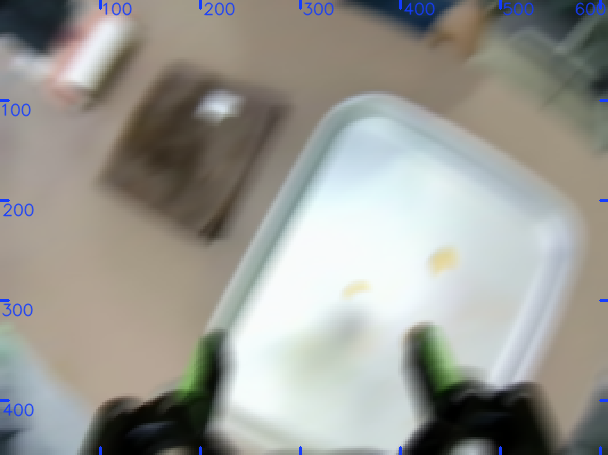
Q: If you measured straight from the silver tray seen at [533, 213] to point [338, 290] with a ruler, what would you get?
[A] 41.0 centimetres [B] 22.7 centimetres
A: B
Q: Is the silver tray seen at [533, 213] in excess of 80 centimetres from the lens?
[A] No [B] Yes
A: A
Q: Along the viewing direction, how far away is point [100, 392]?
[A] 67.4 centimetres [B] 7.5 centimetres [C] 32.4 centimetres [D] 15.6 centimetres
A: C
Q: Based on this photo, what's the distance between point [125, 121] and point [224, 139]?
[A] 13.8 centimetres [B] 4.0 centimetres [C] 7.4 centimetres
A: A
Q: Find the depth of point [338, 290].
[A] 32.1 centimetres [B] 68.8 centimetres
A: A
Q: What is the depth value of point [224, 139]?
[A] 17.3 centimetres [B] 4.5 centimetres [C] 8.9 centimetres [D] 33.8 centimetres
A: D
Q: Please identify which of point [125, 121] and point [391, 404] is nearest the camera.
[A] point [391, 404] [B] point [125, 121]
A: A
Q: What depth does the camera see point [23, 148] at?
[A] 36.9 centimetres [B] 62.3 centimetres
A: A
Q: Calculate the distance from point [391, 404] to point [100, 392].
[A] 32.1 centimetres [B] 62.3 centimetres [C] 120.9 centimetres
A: A
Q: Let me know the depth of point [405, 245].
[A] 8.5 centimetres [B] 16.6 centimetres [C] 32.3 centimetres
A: C
